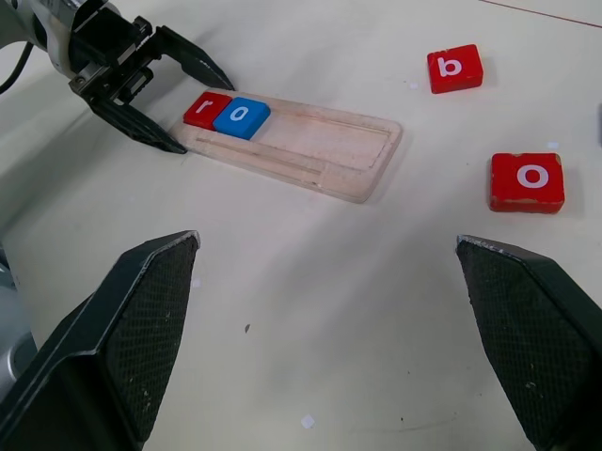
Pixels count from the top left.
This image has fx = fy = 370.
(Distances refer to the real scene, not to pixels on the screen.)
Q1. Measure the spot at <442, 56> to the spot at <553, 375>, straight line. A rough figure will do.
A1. approximately 21 centimeters

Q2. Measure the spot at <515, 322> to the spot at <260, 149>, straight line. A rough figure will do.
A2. approximately 19 centimeters

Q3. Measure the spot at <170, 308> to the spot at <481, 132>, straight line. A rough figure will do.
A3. approximately 18 centimeters

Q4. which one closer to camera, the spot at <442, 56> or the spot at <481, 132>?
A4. the spot at <481, 132>

